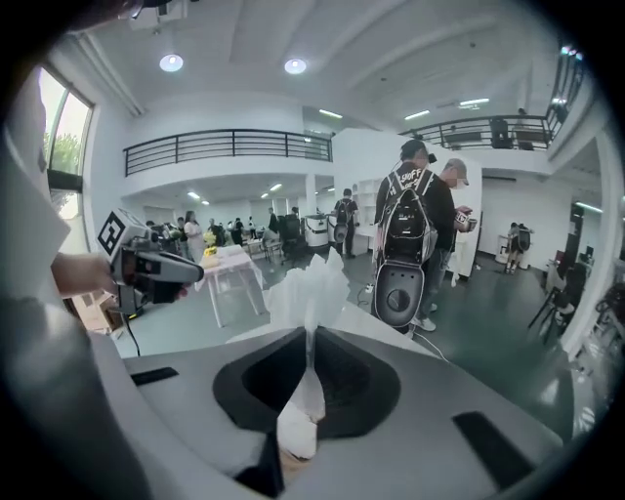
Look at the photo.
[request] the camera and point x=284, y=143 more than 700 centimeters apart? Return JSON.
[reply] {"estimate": false}
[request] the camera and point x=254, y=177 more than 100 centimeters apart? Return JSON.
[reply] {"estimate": true}
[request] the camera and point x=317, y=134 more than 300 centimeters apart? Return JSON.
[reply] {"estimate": true}
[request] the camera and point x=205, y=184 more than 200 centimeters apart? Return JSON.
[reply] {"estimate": true}
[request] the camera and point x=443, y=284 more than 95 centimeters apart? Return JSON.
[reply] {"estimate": true}
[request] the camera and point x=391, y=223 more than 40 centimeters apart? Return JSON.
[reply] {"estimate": true}
